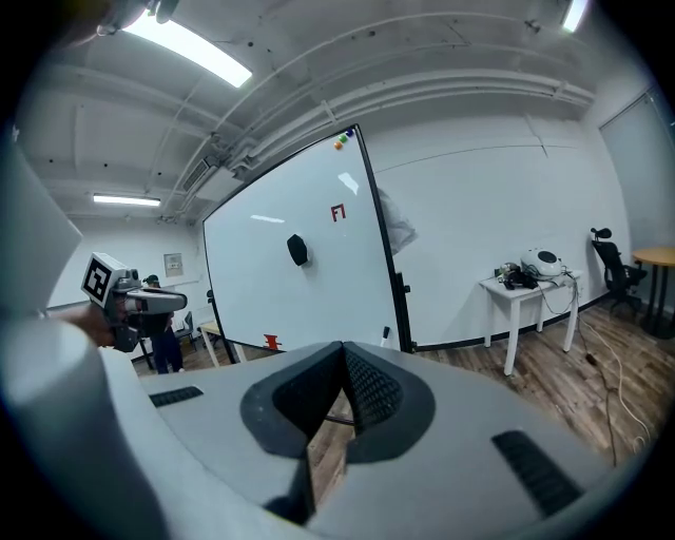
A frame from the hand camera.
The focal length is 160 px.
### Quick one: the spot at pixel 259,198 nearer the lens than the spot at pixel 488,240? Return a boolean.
True

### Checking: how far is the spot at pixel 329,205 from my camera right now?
Roughly 0.56 metres

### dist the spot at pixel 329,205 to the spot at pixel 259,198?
Roughly 0.39 metres

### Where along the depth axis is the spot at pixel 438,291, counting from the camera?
Roughly 1.57 metres

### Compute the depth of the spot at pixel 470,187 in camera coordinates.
Roughly 1.31 metres

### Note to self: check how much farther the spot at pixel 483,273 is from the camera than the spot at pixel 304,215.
Roughly 0.75 metres

